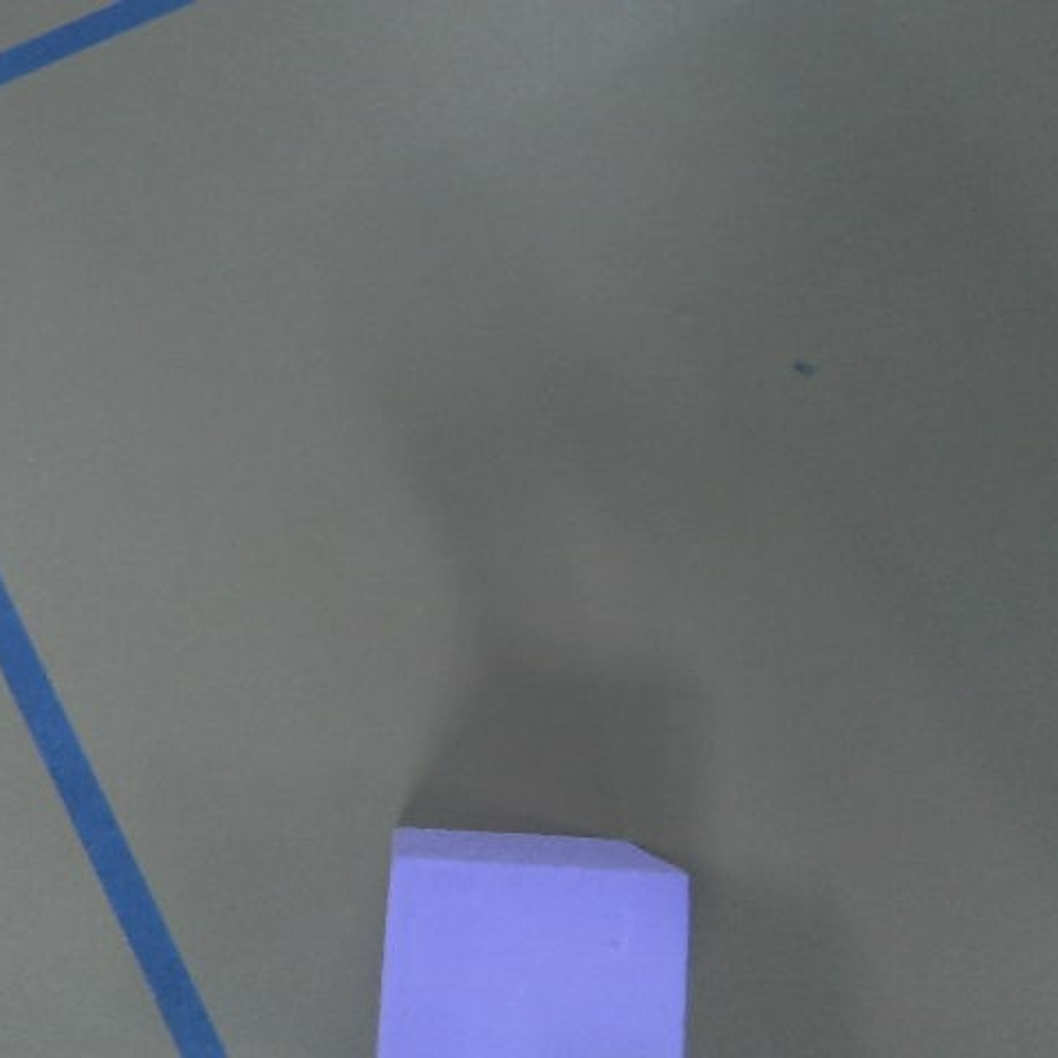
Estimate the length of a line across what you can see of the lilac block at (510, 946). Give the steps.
Real size ≈ 5.9 cm
Edges: (386, 942), (685, 952)
Size in pixels = √((685 - 386)² + (952 - 942)²) = 299 px
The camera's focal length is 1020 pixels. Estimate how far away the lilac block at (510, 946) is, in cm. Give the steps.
Depth = focal length × real size / size in pixels = 1020 × 5.9 / 299 = 20.1 cm
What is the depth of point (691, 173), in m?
0.308
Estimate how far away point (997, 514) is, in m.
0.293
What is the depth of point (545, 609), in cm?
28.2
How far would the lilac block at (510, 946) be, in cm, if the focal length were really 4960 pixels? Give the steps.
Depth = focal length × real size / size in pixels = 4960 × 5.9 / 299 = 97.9 cm
